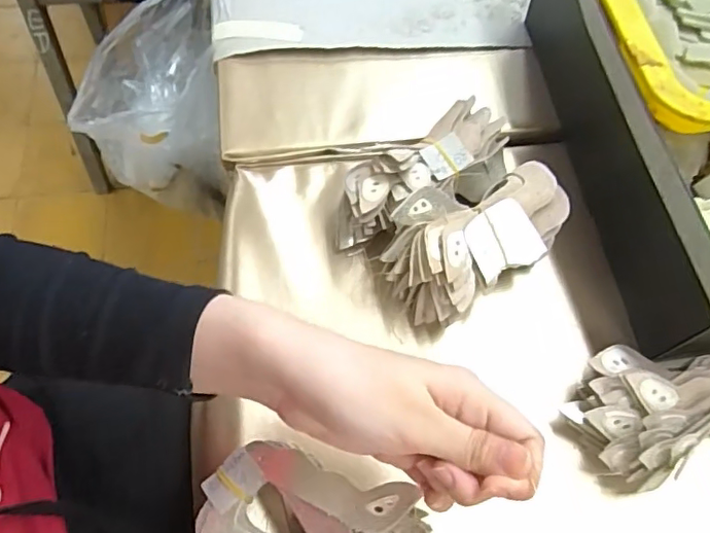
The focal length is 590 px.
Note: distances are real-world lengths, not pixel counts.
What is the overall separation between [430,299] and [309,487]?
0.150 meters

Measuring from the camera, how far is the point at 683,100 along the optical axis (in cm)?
35.7

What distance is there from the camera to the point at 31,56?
4.620 ft

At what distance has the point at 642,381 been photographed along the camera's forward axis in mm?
355

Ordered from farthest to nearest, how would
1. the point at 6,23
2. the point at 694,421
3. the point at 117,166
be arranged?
1. the point at 6,23
2. the point at 117,166
3. the point at 694,421

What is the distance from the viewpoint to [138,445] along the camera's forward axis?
445 millimetres

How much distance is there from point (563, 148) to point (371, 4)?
0.218 metres

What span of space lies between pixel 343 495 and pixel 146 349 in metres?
0.135

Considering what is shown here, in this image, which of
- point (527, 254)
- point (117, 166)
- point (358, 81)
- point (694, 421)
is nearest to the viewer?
point (694, 421)

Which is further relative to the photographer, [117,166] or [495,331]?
[117,166]

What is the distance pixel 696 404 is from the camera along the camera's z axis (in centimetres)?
35.7

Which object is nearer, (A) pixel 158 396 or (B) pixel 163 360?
(B) pixel 163 360

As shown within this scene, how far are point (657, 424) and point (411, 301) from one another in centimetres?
17.1

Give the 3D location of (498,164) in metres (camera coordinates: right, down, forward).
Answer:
(0.114, -0.082, 0.468)

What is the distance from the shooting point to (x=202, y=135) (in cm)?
62.7

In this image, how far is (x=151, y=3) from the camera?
0.591 meters

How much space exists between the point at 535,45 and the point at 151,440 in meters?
0.461

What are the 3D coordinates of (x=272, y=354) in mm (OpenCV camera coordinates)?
(-38, 41, 271)

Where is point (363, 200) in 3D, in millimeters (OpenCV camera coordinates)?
(6, -46, 411)

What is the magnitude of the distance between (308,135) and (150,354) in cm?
24.2

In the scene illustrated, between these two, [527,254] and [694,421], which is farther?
[527,254]

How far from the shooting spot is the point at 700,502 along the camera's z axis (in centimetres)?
37.3

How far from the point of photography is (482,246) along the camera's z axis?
39.5 cm
